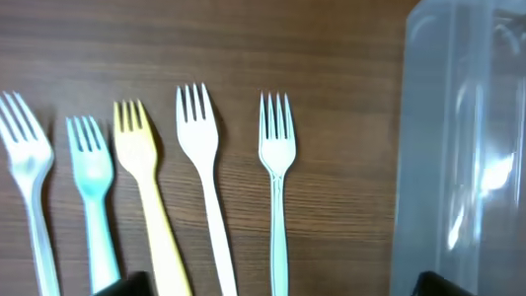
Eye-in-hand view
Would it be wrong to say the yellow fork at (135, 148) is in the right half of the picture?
yes
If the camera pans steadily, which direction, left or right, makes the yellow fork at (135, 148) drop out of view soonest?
right
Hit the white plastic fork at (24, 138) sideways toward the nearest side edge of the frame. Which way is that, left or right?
left
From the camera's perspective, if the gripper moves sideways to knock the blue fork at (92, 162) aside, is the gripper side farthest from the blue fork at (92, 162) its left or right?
right
